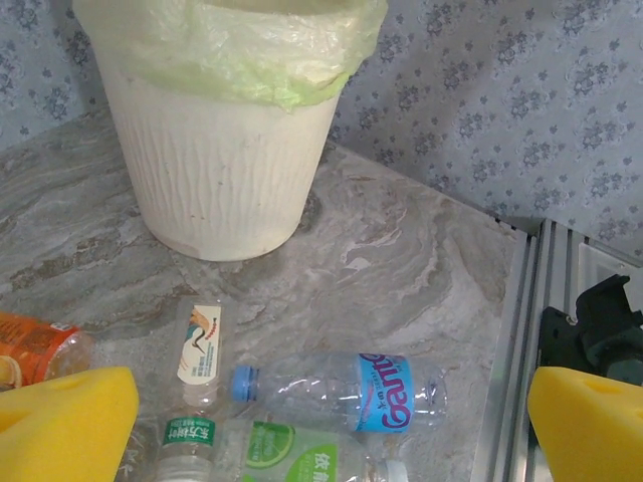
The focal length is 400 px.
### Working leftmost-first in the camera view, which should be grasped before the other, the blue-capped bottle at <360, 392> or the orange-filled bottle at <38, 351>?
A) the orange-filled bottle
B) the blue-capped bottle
A

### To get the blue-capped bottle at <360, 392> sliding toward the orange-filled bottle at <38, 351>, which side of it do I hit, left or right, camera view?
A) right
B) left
A

